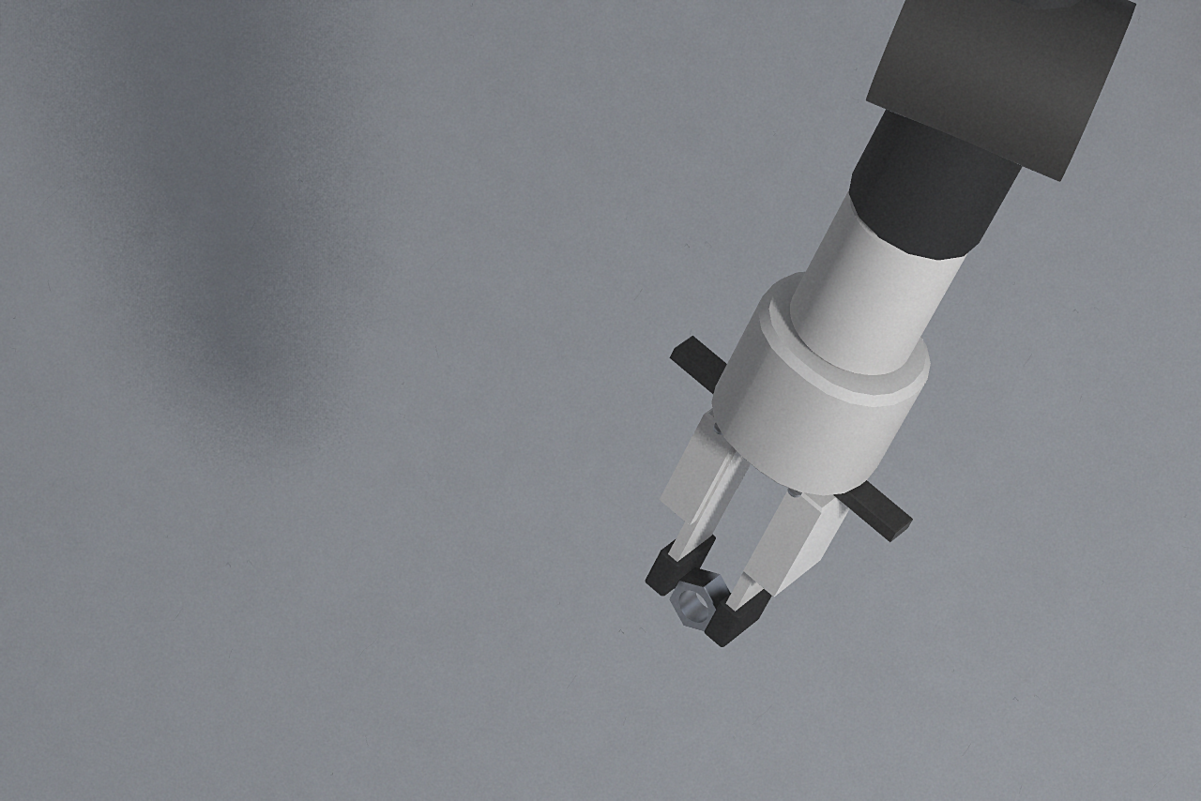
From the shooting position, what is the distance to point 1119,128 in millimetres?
1817

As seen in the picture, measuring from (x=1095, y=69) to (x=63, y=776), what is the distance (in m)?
0.718

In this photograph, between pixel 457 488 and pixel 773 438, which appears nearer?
pixel 773 438

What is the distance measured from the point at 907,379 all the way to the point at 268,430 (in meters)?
0.519

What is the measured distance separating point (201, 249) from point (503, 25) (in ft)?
0.561

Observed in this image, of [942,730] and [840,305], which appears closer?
[840,305]

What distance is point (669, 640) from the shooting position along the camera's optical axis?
177.9cm

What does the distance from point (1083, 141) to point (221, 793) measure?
48.6cm

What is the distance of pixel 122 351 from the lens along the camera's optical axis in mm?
1799

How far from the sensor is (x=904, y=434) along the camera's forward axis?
1794mm

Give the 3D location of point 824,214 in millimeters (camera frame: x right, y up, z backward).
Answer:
(101, 84, -1810)

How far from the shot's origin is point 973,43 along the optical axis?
1.229m

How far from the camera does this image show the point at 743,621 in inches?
56.13

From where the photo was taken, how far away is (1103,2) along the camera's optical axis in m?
1.239

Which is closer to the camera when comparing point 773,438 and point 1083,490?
point 773,438

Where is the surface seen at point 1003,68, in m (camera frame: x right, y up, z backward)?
(0.124, 0.102, -1.229)

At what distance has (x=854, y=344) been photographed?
1.319 metres

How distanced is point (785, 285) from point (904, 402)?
2.25 inches

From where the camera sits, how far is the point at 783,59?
5.975 ft

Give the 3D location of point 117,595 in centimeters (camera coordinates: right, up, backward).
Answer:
(-21.5, -8.7, -178.1)

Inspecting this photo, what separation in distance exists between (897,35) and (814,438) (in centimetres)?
16.6
